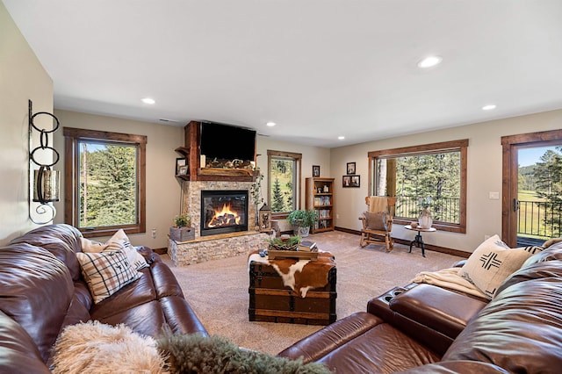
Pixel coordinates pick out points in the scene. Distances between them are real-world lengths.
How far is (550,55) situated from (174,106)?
395 cm

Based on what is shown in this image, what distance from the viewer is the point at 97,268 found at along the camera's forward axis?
1.74 metres

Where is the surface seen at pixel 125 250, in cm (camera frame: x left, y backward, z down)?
(140, -210, 57)

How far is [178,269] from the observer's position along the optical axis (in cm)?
350

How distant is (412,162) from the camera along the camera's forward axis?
5.16 m

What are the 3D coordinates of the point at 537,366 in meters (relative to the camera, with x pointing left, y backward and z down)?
(-0.55, -0.50, 0.39)

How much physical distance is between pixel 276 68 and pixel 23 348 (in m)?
2.28

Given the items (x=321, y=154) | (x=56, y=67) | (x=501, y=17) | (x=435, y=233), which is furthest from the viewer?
(x=321, y=154)

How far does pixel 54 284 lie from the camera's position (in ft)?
3.69

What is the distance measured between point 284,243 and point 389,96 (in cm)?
217

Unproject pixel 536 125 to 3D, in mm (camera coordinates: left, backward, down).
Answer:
(-3797, -3467, -905)

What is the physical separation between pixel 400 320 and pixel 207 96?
290cm

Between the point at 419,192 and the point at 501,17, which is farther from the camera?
the point at 419,192

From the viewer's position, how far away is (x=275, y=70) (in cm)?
223

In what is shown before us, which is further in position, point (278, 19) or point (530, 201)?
point (530, 201)

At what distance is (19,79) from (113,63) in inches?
25.6

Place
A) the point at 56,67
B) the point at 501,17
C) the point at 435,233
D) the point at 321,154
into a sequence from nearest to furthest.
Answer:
the point at 501,17
the point at 56,67
the point at 435,233
the point at 321,154

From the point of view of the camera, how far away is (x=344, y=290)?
283 cm

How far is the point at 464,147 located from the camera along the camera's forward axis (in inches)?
166

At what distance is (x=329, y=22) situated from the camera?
5.13 ft

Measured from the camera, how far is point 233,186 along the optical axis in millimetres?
4496

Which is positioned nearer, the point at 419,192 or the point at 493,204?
the point at 493,204

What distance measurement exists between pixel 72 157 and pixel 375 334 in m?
4.46
